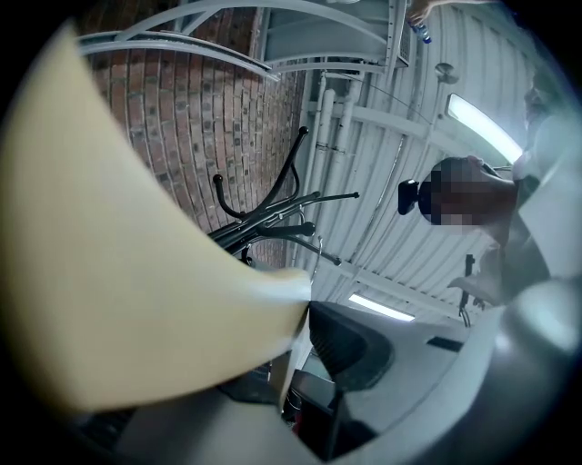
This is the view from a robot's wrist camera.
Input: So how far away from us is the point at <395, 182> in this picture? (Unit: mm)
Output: 1254 mm
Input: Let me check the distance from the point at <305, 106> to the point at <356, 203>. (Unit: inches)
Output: 48.7 in
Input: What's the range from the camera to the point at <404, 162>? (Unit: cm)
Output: 110.3 cm
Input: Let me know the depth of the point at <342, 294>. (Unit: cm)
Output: 260.9 cm
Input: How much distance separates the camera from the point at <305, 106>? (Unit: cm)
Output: 103.8 cm
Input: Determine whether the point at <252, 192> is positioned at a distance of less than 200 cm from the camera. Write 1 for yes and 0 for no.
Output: 1
